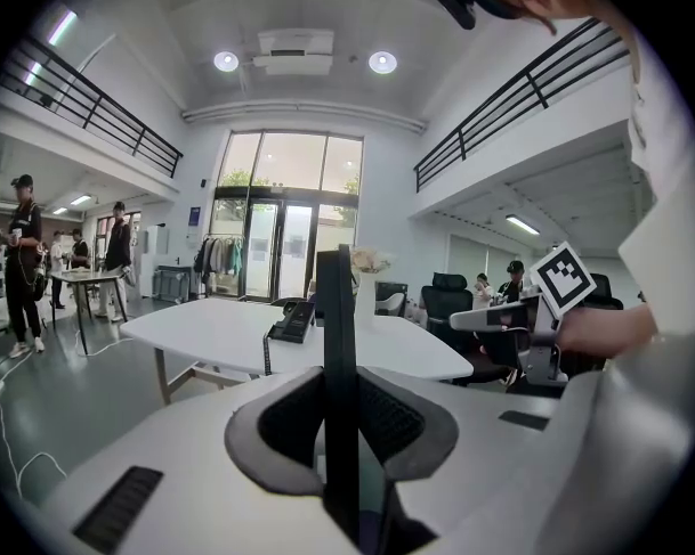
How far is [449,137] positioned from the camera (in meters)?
2.44

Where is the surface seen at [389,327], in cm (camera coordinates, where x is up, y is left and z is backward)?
(-23.2, -19.6, -77.0)

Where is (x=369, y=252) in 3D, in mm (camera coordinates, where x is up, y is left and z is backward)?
(103, -89, -700)

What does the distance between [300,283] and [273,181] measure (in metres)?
2.53

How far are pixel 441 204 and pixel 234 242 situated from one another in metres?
4.05

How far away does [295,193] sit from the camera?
364.0 centimetres

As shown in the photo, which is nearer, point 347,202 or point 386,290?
point 386,290

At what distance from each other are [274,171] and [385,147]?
2.77 meters

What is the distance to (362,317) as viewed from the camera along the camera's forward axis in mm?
743

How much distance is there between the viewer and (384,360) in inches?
17.78

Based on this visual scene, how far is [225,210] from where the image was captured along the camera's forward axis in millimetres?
3432

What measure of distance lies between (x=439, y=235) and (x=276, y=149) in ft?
15.06

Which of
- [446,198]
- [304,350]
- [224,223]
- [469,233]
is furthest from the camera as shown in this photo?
[469,233]

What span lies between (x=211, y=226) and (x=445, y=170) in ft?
17.08

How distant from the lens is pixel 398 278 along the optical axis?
12.656ft

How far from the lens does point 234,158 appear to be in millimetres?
3392

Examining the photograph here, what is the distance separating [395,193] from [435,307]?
3.25 meters

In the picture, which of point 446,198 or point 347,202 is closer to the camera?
point 446,198

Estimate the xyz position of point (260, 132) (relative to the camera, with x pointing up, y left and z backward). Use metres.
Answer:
(3.857, 2.218, -3.454)

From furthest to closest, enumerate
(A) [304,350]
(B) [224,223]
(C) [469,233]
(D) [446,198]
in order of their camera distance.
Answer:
(C) [469,233] > (B) [224,223] > (D) [446,198] > (A) [304,350]

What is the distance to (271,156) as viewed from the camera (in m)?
3.56

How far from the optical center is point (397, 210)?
3780 mm

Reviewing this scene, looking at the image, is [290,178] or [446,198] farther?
[290,178]
